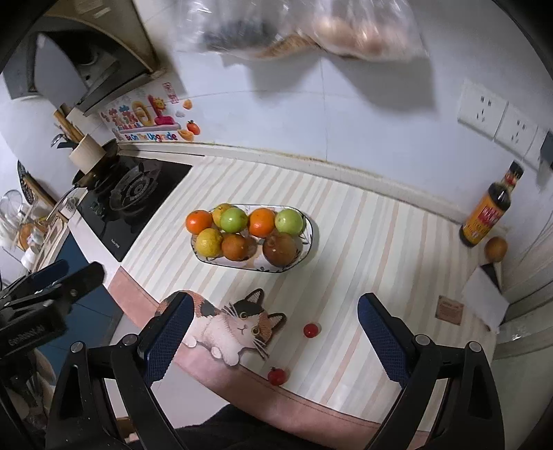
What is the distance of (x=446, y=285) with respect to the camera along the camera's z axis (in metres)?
0.340

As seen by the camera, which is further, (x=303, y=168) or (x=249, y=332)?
(x=303, y=168)

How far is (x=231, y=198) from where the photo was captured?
565 mm

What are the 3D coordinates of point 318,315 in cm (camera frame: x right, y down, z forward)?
(8.1, 14.7, 37.4)

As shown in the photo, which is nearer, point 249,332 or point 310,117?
point 249,332

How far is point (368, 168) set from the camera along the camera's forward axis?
0.461 metres

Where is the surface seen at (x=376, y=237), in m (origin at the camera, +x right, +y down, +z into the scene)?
(0.222, 0.003, 0.432)

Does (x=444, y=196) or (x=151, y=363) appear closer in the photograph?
(x=151, y=363)

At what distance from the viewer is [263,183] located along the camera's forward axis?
0.571 m

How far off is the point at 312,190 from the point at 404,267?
289mm

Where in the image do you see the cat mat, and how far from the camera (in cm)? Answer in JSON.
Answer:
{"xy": [238, 323], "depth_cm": 39.0}

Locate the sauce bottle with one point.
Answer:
(485, 216)

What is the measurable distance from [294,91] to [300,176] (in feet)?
0.770

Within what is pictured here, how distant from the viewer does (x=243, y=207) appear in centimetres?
50.7

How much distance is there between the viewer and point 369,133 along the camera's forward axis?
37.8cm

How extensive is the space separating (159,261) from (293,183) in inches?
16.10

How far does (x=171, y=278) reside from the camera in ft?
1.534

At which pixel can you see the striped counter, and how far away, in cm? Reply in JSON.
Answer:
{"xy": [363, 242], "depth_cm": 43.2}

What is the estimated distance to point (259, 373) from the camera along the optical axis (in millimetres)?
333

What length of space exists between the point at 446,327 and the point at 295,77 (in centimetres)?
58.8

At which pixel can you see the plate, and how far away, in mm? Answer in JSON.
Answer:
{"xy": [309, 239], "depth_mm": 431}
